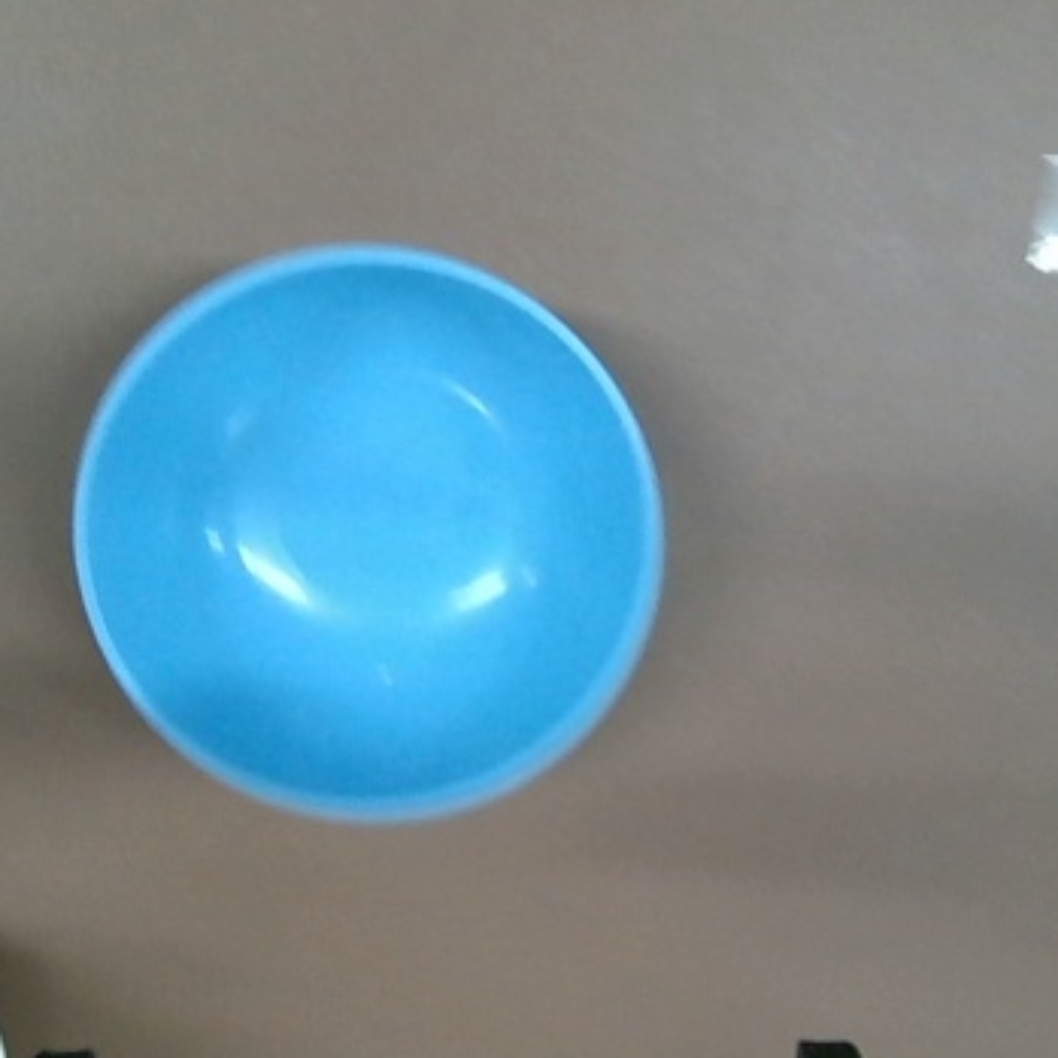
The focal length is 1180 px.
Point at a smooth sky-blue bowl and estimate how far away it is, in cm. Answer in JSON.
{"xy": [371, 529], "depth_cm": 31.5}
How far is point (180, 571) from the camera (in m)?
0.294
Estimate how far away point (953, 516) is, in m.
0.344
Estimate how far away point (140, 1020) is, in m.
0.358
